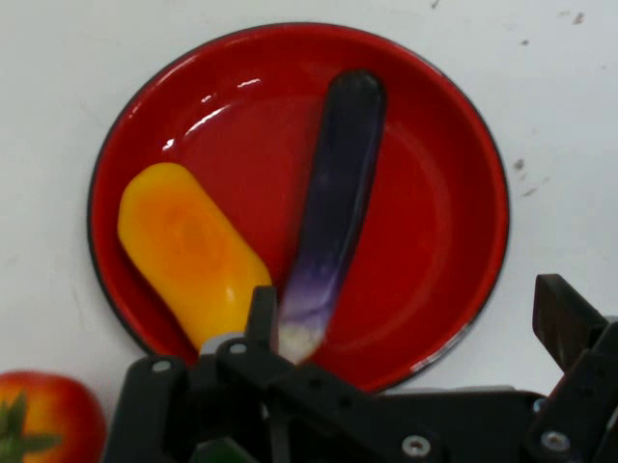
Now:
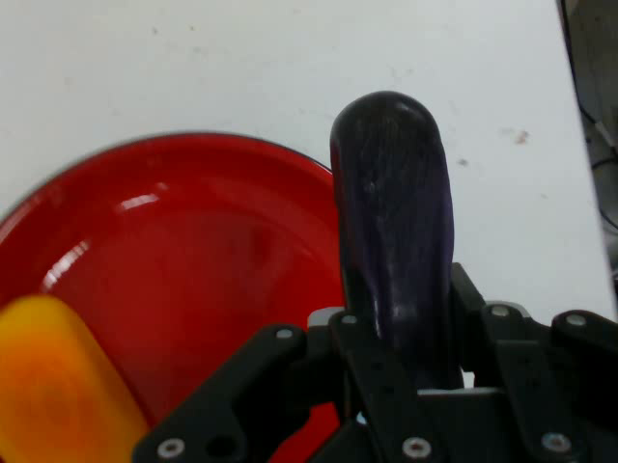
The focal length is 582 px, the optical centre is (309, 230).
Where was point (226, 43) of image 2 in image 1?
out of view
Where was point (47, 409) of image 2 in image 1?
[186, 241]
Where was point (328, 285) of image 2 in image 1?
[408, 152]
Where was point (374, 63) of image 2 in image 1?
out of view
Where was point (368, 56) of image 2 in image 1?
out of view
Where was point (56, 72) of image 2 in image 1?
out of view
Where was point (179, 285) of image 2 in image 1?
[277, 158]
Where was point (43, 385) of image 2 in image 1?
[181, 224]
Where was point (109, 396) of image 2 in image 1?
[233, 236]
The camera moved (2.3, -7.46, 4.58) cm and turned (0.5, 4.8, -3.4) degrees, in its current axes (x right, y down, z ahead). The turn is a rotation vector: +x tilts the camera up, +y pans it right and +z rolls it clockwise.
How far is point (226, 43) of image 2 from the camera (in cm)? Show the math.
In image 1: out of view, so can't triangulate
Depth by eye ≈ 39.1 cm
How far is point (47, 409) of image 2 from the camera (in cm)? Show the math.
In image 1: (186, 241)
Lens distortion: small
Corrected for the turn = (186, 241) rotated by (-0.5, -4.8, 3.4) degrees = (133, 237)
Parallax in y = 237 - 409 = -172 px
Pixels from centre = 237 - 230 = 7 px
Depth = (focal length × move down - pixels from centre × move ahead) / parallax = (582 × (-7.46) - 7 × 4.58) / (-172) = (-4341.72 - 32.06) / (-172) = -4373.78 / (-172) = 25.4 cm
